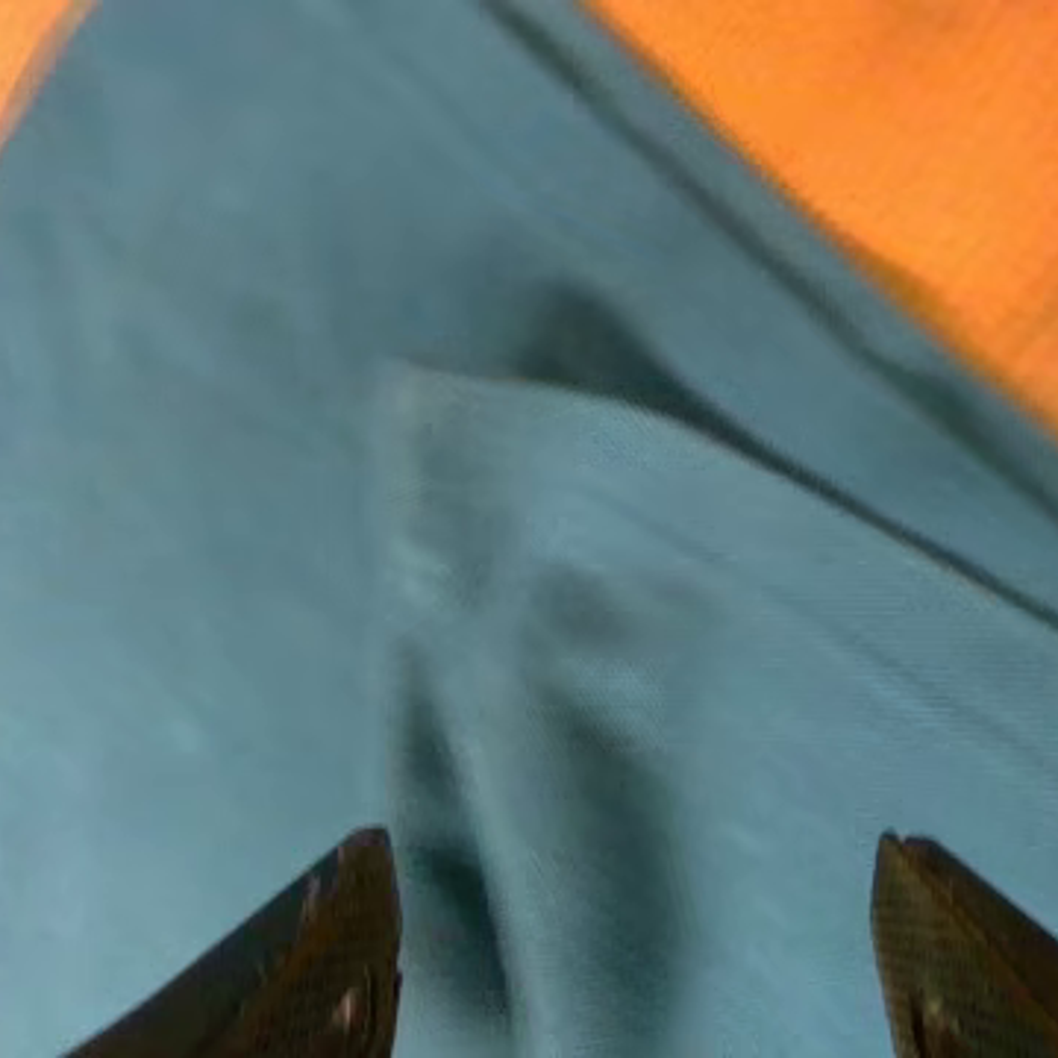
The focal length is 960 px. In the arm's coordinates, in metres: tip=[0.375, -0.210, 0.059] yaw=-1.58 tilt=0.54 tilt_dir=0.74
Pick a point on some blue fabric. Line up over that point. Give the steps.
Blue fabric: at (448, 509)
Spot straight below the gripper: (814, 721)
Error right in the picture ≈ -0.072 m
Error up in the picture ≈ 0.033 m
Picture right, in the arm's axes = (cos(yaw), sin(yaw)) = (cos(-1.58), sin(-1.58)) = (-0.009, -1.000)
Picture up, in the arm's axes = (-sin(yaw), cos(yaw)) = (1.000, -0.009)
Move = error right × picture right + error up × picture up = -0.072 × (-0.009, -1.000) + 0.033 × (1.000, -0.009) = (0.034, 0.072) m
Target = tip + move = (0.375, -0.210) + (0.034, 0.072) = (0.409, -0.138) m
Distance to move = √(0.034² + 0.072²) = 0.080 m
Already lined up (within 0.02 m)? 0.080 ≥ 0.02, so no
